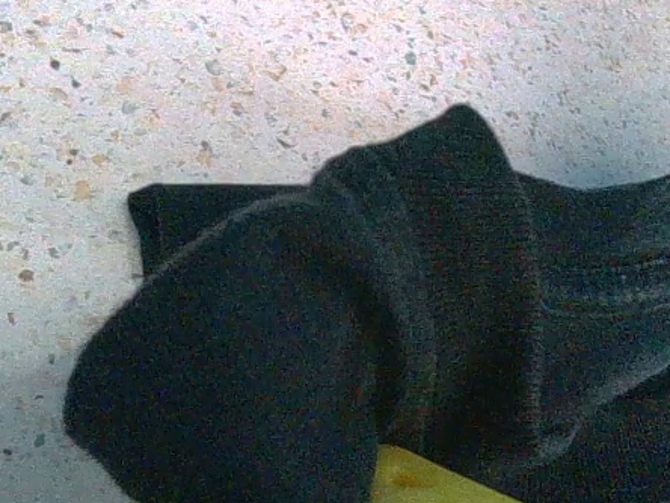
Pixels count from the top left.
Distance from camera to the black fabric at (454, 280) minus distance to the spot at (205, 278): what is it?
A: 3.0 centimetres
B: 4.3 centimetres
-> A: 3.0 centimetres
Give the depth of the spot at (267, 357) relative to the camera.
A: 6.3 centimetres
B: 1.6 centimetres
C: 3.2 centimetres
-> A: 6.3 centimetres
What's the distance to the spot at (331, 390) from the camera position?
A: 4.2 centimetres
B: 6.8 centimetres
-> B: 6.8 centimetres
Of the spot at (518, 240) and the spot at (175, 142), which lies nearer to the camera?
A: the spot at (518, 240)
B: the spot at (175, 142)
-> A: the spot at (518, 240)
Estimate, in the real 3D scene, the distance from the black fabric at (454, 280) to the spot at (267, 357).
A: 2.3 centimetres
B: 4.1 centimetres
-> B: 4.1 centimetres
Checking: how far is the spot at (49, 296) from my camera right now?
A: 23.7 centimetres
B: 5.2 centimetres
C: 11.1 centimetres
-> C: 11.1 centimetres
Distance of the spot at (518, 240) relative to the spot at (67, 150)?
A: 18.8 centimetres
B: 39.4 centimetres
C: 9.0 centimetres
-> C: 9.0 centimetres
